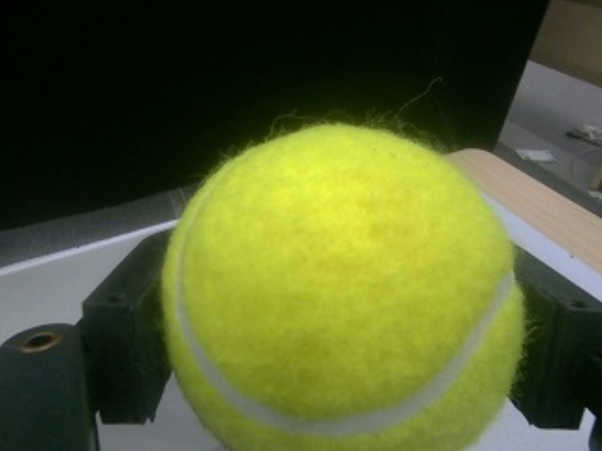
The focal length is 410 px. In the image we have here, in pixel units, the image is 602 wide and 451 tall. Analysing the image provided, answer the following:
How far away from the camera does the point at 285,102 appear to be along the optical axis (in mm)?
1065

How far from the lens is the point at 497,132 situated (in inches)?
53.21

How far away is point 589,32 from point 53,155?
1.72 meters

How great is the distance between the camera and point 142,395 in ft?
0.22

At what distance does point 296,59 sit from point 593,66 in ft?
3.72

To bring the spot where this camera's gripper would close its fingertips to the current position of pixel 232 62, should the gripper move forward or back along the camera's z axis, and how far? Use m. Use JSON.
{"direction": "forward", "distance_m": 0.826}

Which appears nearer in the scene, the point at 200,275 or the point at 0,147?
the point at 200,275

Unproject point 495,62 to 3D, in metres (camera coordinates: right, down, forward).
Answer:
(0.539, -0.451, 1.149)

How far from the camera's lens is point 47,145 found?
3.073 feet

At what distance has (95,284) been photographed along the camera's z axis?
0.727ft

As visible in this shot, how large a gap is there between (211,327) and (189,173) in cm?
114.8

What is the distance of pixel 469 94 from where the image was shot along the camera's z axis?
1222mm

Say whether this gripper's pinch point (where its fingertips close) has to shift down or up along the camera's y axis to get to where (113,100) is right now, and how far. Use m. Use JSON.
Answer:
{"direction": "up", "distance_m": 0.288}

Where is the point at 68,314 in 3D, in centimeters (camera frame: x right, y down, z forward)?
(-13.1, 5.0, 22.4)

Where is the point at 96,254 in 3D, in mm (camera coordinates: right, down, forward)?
(-110, 16, 215)

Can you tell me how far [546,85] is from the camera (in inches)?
90.79

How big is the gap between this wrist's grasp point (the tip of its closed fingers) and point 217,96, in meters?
0.95

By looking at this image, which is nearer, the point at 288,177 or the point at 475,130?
the point at 288,177

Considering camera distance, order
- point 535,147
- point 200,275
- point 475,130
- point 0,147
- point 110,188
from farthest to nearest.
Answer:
point 535,147, point 475,130, point 110,188, point 0,147, point 200,275

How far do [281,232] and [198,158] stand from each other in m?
1.11

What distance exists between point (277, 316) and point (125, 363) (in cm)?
2.9

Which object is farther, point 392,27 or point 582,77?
point 582,77

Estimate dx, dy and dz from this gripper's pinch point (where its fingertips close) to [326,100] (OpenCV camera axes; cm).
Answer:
(6.3, -34.2, 98.9)

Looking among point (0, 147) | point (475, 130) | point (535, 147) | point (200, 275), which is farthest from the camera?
point (535, 147)

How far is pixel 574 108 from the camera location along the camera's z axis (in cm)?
208.6

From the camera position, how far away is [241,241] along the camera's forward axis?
62 millimetres

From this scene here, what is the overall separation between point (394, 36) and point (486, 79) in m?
0.34
